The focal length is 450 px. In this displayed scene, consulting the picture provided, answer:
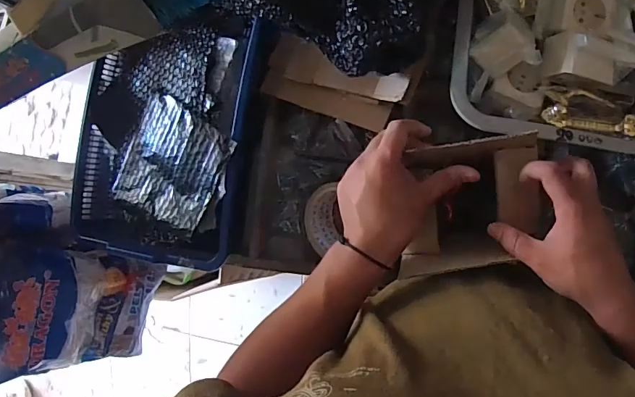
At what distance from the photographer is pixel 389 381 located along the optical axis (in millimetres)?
208

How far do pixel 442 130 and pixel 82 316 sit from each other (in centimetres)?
59.2

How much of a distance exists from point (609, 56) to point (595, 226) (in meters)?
0.198

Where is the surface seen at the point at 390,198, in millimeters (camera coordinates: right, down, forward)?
(57, 0, 345)

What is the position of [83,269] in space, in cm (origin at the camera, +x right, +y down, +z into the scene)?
(-35.8, 9.0, 59.6)

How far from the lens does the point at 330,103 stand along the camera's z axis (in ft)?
1.684

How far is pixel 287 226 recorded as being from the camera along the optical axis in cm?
55.4

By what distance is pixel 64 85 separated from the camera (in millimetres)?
1954

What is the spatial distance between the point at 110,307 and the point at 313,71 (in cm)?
50.2

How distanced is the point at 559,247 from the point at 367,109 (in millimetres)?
275

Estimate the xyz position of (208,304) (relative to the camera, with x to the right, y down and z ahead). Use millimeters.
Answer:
(-367, 332, 1406)

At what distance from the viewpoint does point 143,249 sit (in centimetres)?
54.4

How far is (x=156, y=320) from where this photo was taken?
1508 mm

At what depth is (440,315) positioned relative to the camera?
0.996ft

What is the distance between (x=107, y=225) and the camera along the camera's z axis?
622 mm

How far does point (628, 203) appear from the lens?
43.5 centimetres
